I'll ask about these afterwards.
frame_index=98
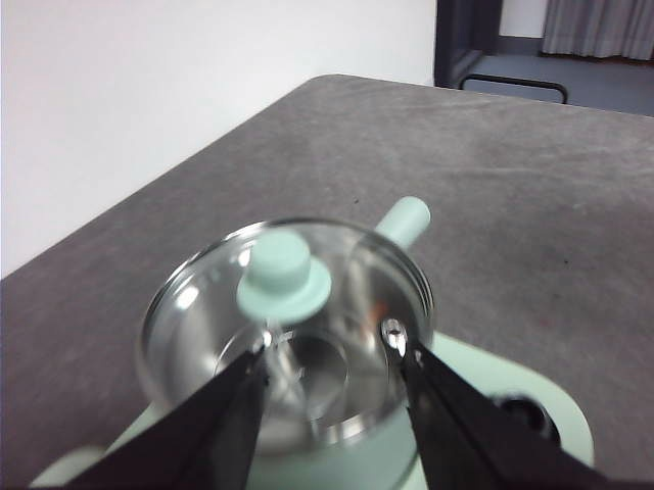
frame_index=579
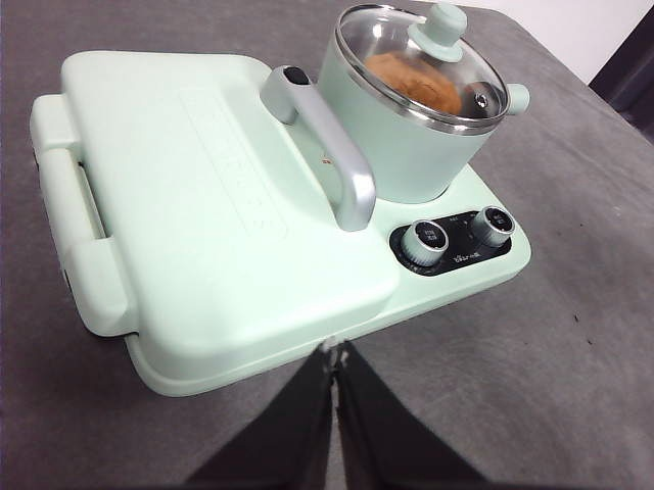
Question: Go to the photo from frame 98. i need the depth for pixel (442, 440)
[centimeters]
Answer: 8.9 cm

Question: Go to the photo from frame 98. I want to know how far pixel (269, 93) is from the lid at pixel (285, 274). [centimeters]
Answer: 65.7 cm

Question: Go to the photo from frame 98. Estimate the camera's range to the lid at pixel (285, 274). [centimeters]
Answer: 22.6 cm

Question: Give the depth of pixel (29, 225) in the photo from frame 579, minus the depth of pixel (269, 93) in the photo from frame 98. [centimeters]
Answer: -47.7 cm

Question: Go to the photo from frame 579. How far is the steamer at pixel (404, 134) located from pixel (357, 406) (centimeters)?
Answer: 29.0 cm

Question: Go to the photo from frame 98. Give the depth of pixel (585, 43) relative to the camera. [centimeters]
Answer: 278.8 cm

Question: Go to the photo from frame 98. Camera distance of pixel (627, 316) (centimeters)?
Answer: 41.1 cm

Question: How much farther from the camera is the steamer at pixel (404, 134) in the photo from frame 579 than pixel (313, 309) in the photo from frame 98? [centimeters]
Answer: 11.8 cm

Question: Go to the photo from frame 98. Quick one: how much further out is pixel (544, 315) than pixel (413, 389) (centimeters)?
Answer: 31.2 cm

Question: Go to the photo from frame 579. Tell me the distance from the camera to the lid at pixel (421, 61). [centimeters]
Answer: 37.4 cm

